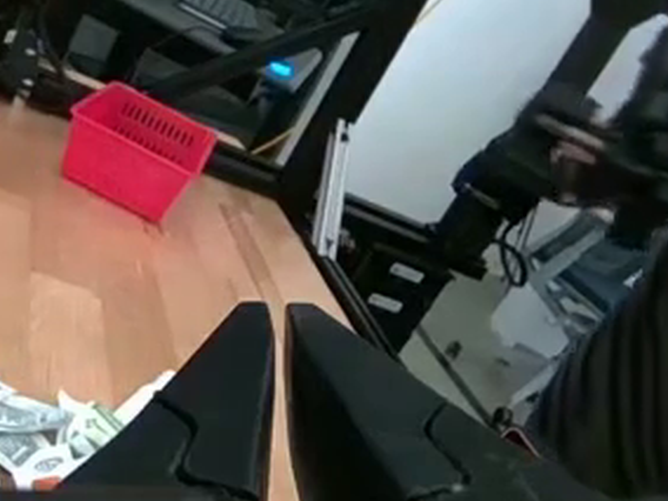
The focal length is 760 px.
What is the true 3D distance from the spot at [10, 448] to the spot at [255, 483]? [inches]
About 11.4 inches.
Depth to the spot at [27, 255], please. [inches]
About 18.3 inches.
I need the actual distance from the spot at [161, 41] to the spot at [224, 71], not the on-screen one. [inches]
About 19.4 inches.
What depth does the camera see the spot at [161, 41] at? [inches]
About 48.7 inches.
Where along the depth axis is the spot at [224, 71], counting from the camera? [inches]
About 31.7 inches.
Give me the range from the camera to the spot at [10, 448]. [inches]
About 12.3 inches.
What is the distance between the camera and the spot at [372, 436]? [inches]
About 2.8 inches.
